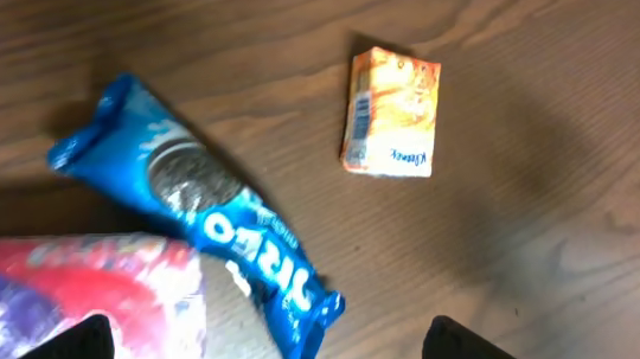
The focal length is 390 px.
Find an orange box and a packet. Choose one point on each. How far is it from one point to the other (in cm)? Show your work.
Orange box: at (388, 145), depth ~ 22.3 cm
Packet: at (135, 154), depth ~ 17.9 cm
Gap in the image plane ~ 13.2 cm
Depth gap = 22.3 - 17.9 = 4.4 cm
Total distance = sqrt(gap in the image plane**2 + depth gap**2) = sqrt(13.2**2 + 4.4**2) = 13.9 cm
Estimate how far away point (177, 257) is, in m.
0.171
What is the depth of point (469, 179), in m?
0.291
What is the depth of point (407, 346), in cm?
28.4
